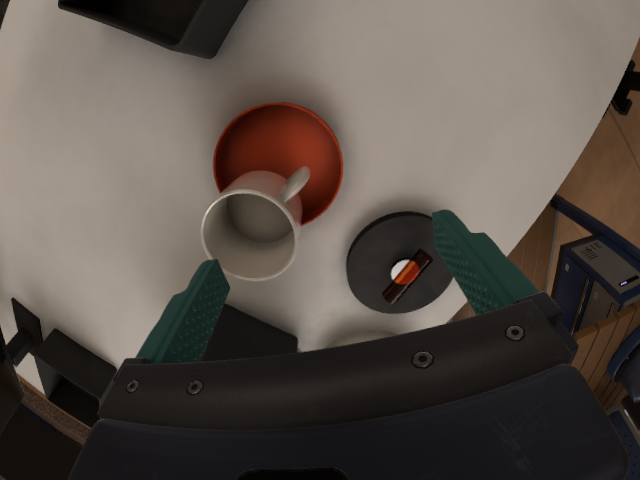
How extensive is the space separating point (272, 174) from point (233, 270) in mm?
125

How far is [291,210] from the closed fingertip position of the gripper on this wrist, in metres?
0.175

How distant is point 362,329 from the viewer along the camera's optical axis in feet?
1.779

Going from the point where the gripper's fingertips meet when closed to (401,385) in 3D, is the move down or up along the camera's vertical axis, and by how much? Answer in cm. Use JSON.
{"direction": "down", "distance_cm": 2.0}

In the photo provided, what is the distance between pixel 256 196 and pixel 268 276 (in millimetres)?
110

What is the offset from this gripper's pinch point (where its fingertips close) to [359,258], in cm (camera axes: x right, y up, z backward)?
(5.6, -2.1, -30.1)

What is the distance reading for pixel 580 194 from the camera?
3.788 feet

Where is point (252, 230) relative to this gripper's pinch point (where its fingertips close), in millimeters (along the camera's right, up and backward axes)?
(-94, 19, -258)

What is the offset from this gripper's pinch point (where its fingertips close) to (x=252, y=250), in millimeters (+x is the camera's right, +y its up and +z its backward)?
(-92, -7, -246)

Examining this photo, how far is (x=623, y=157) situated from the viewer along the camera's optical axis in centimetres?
104.0

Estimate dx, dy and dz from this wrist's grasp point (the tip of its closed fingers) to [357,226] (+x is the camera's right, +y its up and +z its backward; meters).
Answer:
(0.053, 0.026, -0.298)

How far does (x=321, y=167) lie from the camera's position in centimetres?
40.7

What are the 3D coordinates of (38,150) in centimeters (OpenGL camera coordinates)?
(-52.5, 16.7, -38.4)

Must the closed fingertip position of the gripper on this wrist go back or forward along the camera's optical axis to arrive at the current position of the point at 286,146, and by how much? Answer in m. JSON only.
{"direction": "forward", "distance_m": 0.242}

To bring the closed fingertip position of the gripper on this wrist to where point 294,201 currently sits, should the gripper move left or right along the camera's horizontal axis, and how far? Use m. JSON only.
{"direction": "left", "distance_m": 0.032}

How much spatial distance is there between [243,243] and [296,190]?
5.30 inches

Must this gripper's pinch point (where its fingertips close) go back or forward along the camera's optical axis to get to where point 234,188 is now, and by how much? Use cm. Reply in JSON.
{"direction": "forward", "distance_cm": 15.3}

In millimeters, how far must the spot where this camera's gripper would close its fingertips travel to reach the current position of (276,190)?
189

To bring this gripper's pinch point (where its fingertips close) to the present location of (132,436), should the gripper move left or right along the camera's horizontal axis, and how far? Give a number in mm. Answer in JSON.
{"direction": "left", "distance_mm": 43}

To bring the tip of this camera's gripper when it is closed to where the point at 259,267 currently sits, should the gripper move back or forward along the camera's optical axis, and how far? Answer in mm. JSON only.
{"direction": "forward", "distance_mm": 212}
